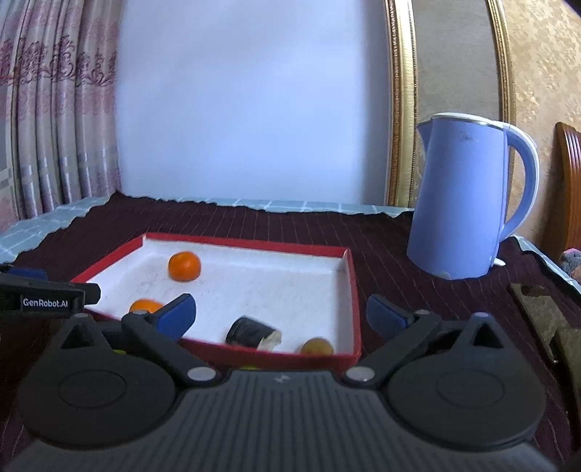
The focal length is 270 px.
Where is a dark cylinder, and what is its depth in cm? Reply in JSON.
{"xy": [251, 332], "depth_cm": 20.4}
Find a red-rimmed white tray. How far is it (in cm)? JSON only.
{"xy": [246, 244], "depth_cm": 37.0}
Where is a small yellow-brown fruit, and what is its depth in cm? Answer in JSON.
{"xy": [317, 347], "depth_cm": 19.9}
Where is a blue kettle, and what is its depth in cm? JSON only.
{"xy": [461, 199], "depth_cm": 30.1}
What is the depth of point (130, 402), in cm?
4.2
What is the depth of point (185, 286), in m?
0.321
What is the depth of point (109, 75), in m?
0.984
